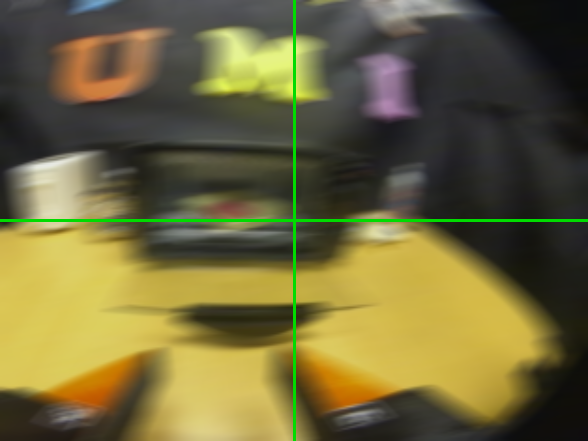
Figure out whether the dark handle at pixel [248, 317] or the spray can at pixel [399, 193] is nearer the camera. The dark handle.
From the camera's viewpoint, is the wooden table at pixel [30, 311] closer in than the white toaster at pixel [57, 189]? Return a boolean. True
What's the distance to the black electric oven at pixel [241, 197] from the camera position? 46.5 cm.
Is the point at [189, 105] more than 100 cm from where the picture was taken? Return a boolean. False
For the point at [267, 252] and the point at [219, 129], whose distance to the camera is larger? The point at [219, 129].
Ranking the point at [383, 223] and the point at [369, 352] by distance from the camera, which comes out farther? The point at [383, 223].
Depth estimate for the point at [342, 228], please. 38.1 cm.
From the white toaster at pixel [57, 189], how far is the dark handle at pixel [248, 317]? 42.3 cm.
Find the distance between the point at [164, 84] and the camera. 54.1 cm.
